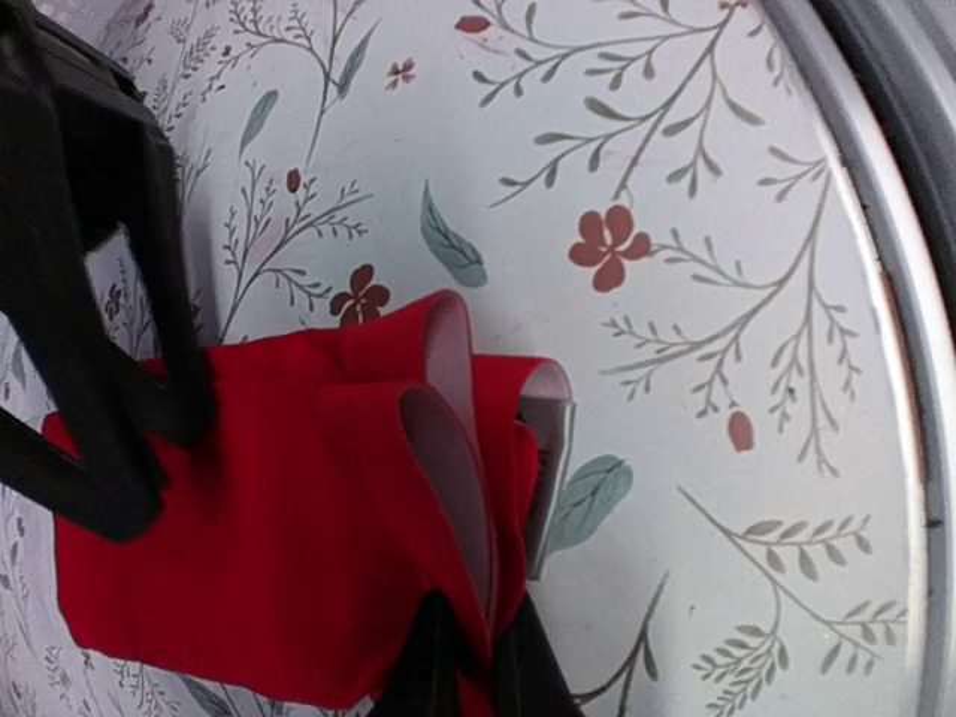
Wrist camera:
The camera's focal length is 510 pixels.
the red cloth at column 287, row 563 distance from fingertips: 0.053 m
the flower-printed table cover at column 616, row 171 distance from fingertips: 0.100 m
